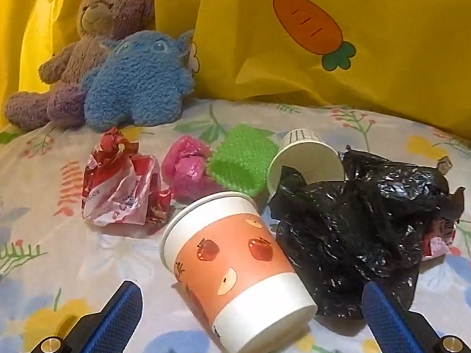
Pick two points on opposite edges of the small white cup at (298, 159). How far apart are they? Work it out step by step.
Actual size ≈ 5.9 cm
Opposite edges: (268, 167), (335, 150)
Apparent size = √((335 − 268)² + (167 − 150)²) = 69 px
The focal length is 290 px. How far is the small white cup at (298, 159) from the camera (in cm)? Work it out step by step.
Depth = focal length × actual size / apparent size = 290 × 5.9 / 69 = 24.8 cm
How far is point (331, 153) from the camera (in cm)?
23.6
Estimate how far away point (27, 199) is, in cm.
28.3
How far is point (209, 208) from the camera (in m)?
0.163
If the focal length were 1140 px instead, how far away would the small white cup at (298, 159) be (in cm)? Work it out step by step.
Depth = focal length × actual size / apparent size = 1140 × 5.9 / 69 = 97.5 cm
